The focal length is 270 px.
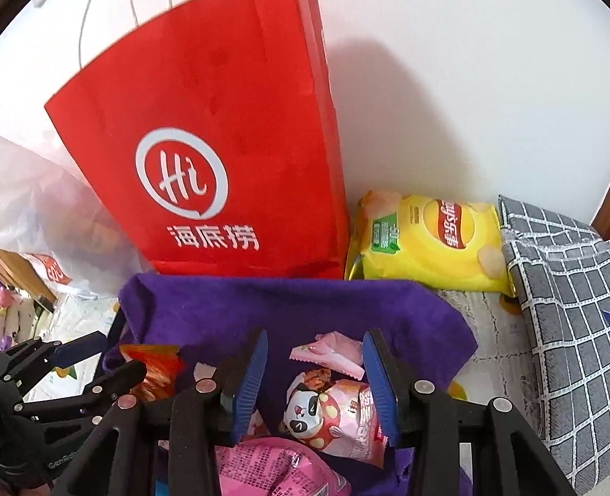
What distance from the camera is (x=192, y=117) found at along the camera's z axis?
143mm

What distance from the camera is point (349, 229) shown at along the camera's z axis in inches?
11.01

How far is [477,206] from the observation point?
0.263 metres

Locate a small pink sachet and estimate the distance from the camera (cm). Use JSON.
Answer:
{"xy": [332, 354], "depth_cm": 17.9}

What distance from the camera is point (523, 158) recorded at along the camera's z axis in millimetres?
240

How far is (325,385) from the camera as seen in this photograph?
6.74 inches

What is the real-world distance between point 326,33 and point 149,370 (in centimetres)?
33.8

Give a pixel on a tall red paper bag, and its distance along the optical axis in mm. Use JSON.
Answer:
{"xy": [222, 156], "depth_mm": 164}

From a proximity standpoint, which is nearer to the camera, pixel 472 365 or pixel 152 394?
pixel 152 394

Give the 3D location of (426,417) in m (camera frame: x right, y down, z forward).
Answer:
(0.034, 0.047, 0.059)

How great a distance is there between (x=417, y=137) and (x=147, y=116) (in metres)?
0.256

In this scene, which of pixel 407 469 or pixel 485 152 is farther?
pixel 485 152

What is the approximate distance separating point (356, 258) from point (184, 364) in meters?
0.203

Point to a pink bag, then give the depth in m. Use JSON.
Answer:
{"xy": [279, 482], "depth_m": 0.108}

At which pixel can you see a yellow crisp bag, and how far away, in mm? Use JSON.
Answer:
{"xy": [433, 240], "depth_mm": 245}

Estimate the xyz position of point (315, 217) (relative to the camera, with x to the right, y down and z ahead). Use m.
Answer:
(0.007, -0.022, 0.193)

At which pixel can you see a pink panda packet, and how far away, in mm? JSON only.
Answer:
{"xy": [332, 411], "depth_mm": 157}

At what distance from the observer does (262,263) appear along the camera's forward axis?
0.243 meters

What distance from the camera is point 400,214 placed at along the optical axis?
26.2cm

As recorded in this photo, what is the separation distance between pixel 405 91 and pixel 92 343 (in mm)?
368

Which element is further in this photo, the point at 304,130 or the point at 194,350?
the point at 194,350

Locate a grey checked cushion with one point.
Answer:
(582, 341)

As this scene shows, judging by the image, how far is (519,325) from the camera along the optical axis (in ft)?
0.672
